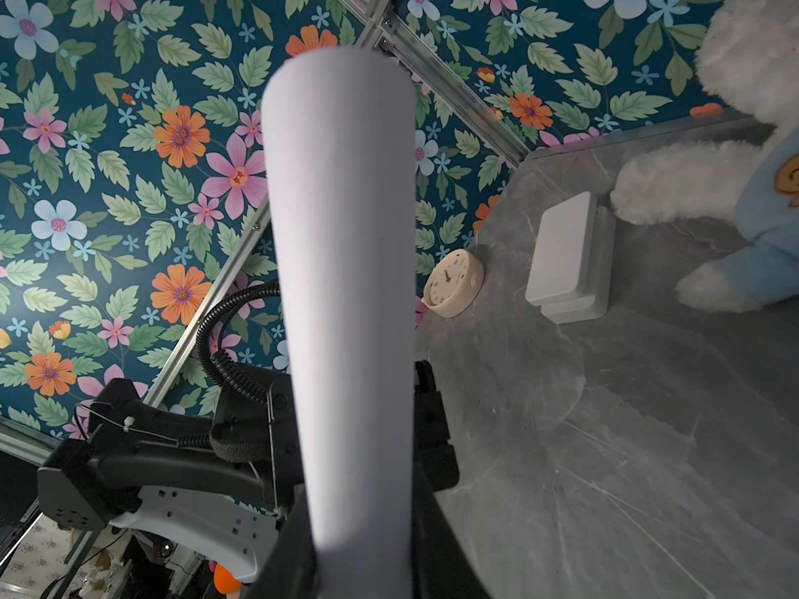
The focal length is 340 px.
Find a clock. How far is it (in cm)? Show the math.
Location: (452, 288)
Endpoints: (434, 311), (473, 256)
Size in the image = √((473 − 434)² + (311 − 256)²) = 67 px
Physical size ≈ 11.6 cm
Distance = focal length × physical size ÷ size in the image = 340 × 11.6 ÷ 67 = 58.9 cm
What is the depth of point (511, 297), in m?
0.526
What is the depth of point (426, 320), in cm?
69.4
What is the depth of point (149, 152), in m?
0.620
